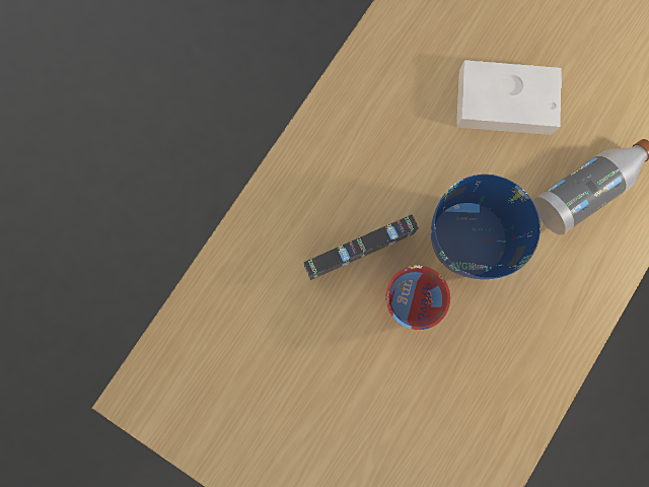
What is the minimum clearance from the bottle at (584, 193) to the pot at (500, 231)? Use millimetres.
43 millimeters.
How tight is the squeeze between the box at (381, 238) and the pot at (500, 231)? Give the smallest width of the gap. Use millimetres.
17 millimeters.
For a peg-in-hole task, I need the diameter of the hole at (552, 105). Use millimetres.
12 millimeters.
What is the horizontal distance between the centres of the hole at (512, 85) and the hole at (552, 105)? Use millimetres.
64 millimeters.
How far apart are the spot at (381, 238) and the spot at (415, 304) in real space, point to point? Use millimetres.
110 millimeters.
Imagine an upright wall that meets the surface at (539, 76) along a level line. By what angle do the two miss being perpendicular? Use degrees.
0°.
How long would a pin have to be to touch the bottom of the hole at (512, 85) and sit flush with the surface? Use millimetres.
6 millimeters.
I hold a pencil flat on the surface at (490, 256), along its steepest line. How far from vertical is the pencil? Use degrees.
90°.
